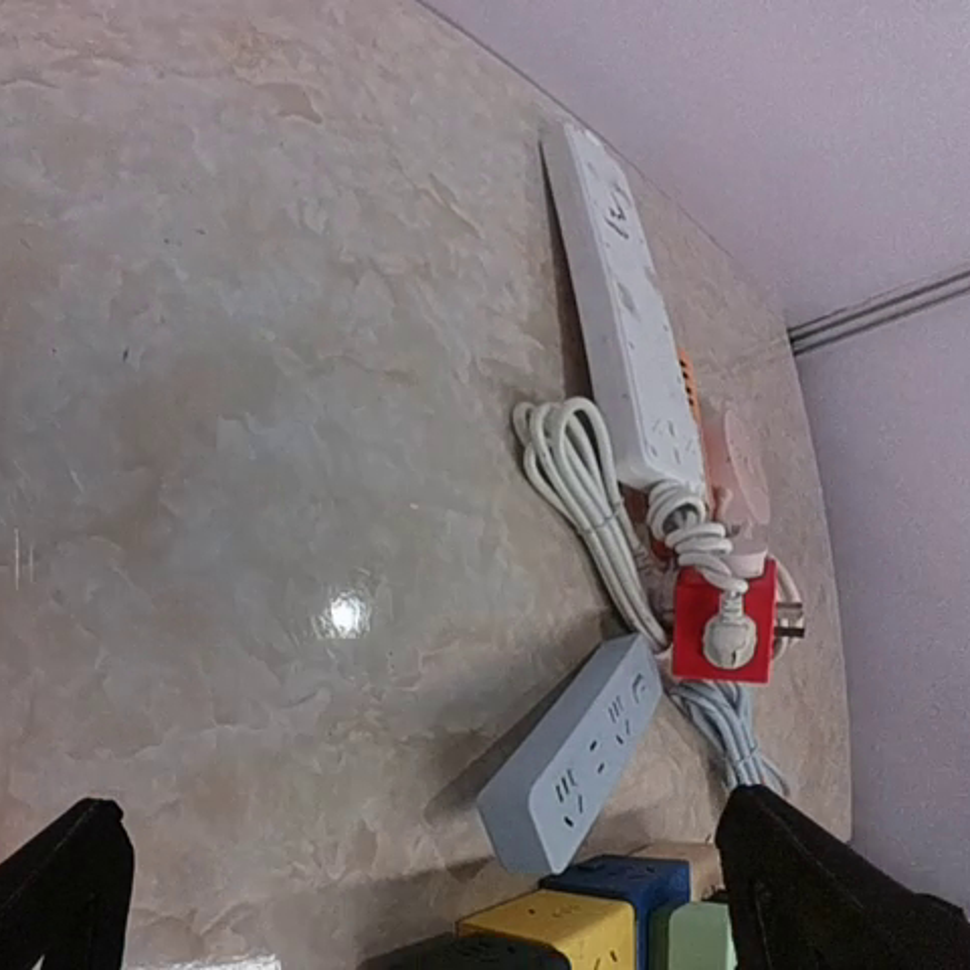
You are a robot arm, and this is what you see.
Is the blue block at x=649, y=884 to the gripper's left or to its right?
right
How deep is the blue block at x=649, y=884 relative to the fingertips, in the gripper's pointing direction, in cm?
11.9cm
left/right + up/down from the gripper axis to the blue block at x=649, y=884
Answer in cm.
11.4cm to the right, then 21.7cm down
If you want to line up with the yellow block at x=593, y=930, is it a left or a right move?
right
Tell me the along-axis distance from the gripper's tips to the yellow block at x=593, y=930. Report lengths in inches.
3.4in
